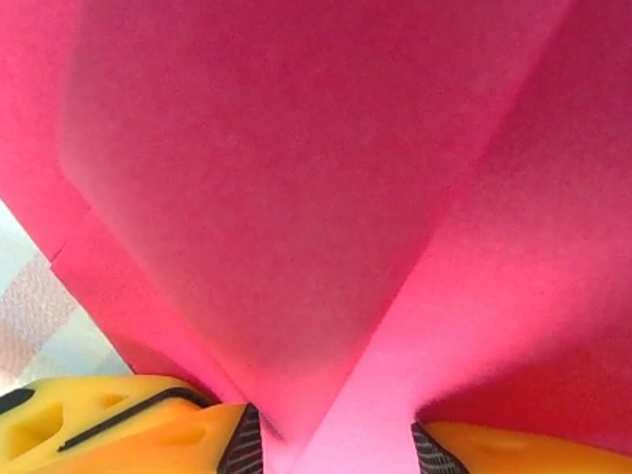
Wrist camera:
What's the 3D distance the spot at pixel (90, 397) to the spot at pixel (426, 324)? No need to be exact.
Around 7 centimeters.

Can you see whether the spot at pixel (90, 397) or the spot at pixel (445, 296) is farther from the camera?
The spot at pixel (90, 397).

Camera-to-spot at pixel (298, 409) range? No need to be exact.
Around 10 centimeters.

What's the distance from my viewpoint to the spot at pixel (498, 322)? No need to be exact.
Around 6 centimeters.

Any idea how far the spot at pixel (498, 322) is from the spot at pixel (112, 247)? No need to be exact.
Around 5 centimeters.

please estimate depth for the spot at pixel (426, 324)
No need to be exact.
Around 7 centimeters.

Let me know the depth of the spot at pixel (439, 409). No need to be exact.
Around 8 centimeters.

